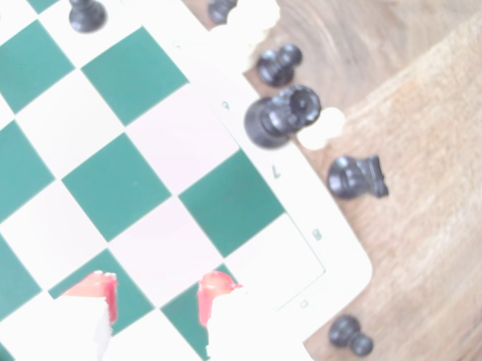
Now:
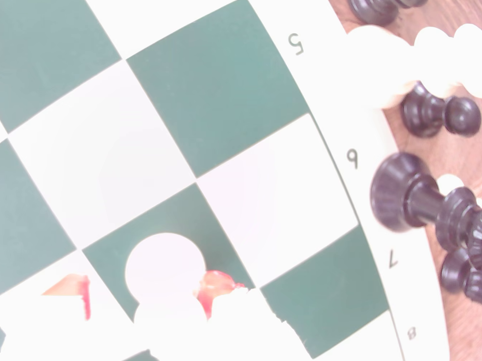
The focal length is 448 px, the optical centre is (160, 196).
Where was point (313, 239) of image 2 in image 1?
[208, 160]
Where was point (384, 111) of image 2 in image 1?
[244, 74]
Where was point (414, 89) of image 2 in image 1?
[261, 57]
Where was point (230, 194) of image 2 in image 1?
[147, 136]
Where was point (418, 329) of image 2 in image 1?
[322, 231]
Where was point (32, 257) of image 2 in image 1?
[30, 189]
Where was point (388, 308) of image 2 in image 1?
[284, 211]
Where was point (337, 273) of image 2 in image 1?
[232, 184]
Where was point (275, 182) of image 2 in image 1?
[174, 126]
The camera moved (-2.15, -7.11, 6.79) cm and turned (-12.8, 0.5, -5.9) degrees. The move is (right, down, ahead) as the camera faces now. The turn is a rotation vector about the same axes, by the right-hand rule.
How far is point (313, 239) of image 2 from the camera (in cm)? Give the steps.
Same point in image 1: (208, 160)
Lens distortion: too large to triangulate
Depth by eye: about 12.5 cm
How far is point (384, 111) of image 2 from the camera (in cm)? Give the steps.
Same point in image 1: (244, 74)
Lens distortion: too large to triangulate
Depth by eye: about 11.9 cm
